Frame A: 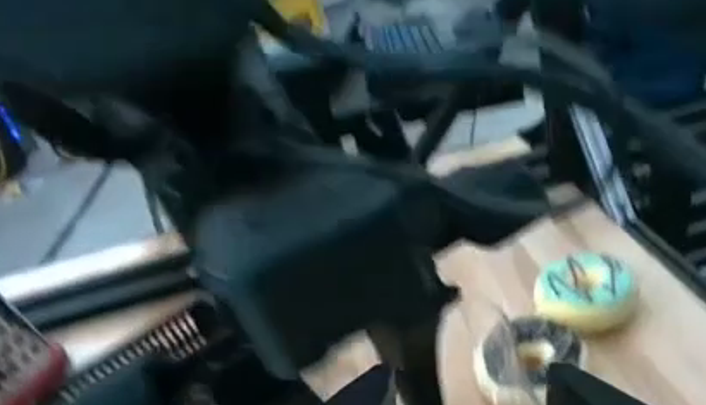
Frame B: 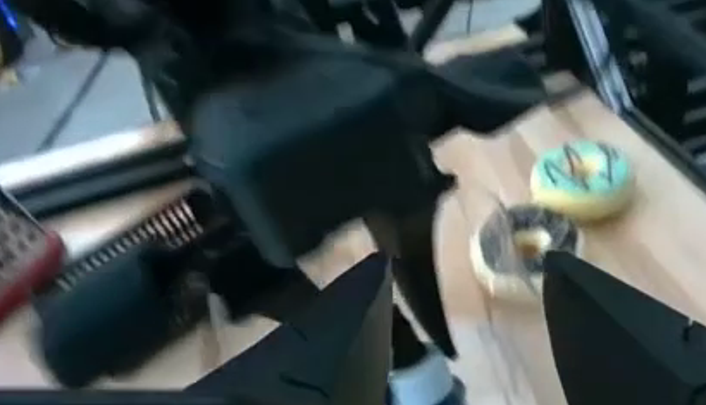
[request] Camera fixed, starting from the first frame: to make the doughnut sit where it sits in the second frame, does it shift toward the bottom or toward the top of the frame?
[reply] Toward the top.
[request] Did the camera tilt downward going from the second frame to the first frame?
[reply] No.
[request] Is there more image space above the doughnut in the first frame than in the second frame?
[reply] Yes.
